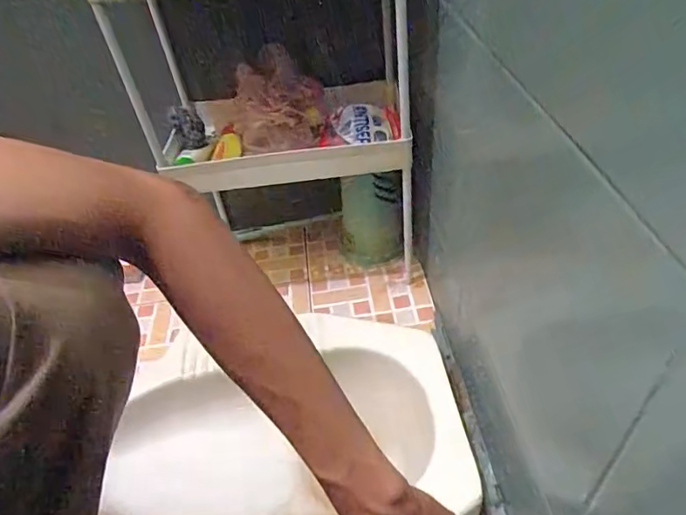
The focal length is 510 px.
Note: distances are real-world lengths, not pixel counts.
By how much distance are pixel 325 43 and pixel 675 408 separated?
0.658m

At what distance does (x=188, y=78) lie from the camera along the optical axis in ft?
2.753

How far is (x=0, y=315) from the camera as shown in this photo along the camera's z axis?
0.253 meters

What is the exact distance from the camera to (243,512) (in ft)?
2.145

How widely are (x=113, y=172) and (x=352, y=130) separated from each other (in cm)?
49.2

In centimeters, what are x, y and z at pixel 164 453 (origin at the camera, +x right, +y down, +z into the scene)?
(-23.8, 26.1, 67.8)

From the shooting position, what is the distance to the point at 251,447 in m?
0.701

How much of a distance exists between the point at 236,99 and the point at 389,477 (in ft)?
2.053

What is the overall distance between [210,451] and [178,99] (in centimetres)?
55.5

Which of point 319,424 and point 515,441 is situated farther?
point 515,441

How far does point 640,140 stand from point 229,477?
0.697 meters

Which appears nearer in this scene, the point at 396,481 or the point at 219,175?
the point at 396,481

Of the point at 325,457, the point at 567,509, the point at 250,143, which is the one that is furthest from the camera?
the point at 250,143

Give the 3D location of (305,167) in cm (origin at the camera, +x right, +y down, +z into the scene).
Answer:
(-5.2, -12.3, 69.4)

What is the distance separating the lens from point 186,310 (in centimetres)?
33.3

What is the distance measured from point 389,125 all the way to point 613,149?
307 millimetres

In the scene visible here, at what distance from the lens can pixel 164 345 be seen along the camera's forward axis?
32.63 inches

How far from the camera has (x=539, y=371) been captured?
0.669m

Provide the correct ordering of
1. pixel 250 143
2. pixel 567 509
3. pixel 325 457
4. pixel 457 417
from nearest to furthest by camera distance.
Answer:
pixel 325 457, pixel 567 509, pixel 457 417, pixel 250 143

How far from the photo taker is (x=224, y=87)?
814 millimetres

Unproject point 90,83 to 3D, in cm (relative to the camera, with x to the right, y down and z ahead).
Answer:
(-33.3, -22.9, 67.0)

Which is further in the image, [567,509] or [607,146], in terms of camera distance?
[607,146]

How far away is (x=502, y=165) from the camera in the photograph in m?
0.709
